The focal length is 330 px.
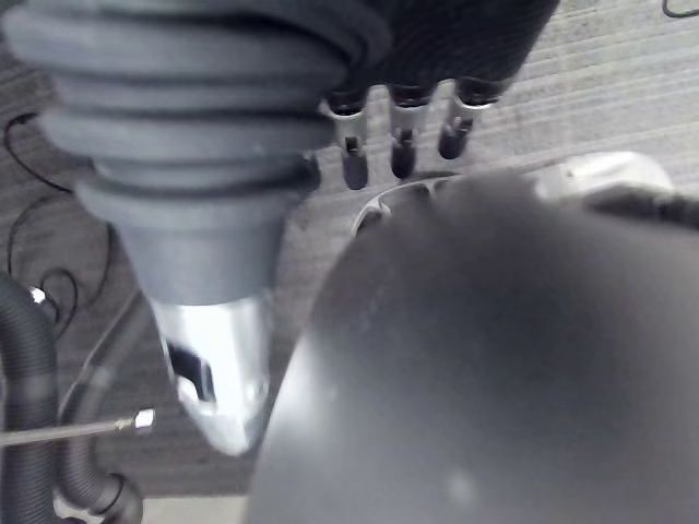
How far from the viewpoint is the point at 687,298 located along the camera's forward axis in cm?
5.2

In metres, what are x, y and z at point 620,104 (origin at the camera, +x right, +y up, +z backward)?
(0.461, 0.280, -0.537)

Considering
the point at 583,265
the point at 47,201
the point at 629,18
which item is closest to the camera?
the point at 583,265

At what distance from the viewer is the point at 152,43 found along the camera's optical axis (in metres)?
0.037

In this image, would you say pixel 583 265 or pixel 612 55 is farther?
pixel 612 55

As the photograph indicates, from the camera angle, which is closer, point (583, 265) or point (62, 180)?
point (583, 265)

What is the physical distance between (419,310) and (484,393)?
18mm

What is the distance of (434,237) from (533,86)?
633mm

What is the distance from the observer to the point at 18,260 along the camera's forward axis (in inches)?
29.34

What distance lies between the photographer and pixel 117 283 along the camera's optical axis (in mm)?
731

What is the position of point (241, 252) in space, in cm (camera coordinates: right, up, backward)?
(-1.5, 0.3, -5.1)

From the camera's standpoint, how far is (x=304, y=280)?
2.232ft

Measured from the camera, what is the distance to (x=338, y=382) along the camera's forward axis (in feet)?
0.177

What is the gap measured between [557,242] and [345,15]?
0.183 feet

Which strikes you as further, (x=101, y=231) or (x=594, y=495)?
(x=101, y=231)

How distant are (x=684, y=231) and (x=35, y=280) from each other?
1038 millimetres

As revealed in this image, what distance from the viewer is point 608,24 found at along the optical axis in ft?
1.683

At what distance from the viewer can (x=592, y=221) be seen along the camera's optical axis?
6.9 cm

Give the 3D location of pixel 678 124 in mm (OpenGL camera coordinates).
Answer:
(560, 247, -534)

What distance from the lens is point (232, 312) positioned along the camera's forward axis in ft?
0.178

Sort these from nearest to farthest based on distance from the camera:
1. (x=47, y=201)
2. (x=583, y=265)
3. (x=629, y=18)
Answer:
(x=583, y=265) < (x=629, y=18) < (x=47, y=201)

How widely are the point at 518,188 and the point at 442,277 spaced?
38 mm

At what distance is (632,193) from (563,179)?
0.082 ft
